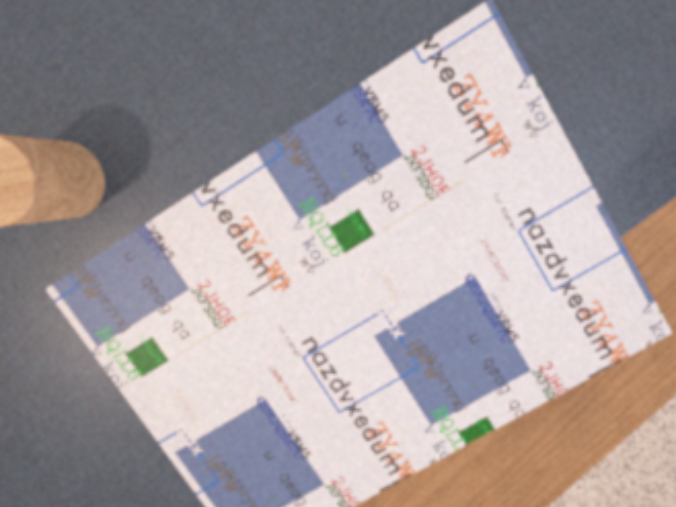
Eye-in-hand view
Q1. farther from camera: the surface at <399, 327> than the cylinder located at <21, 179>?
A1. yes

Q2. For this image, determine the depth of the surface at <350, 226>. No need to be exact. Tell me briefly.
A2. Looks like 12 inches.

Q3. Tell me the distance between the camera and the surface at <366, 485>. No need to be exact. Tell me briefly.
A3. The camera is 13 inches from the surface at <366, 485>.

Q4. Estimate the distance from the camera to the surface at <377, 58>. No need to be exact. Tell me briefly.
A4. The depth is 12 inches.

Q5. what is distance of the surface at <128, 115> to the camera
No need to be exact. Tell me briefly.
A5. Estimated at 12 inches.

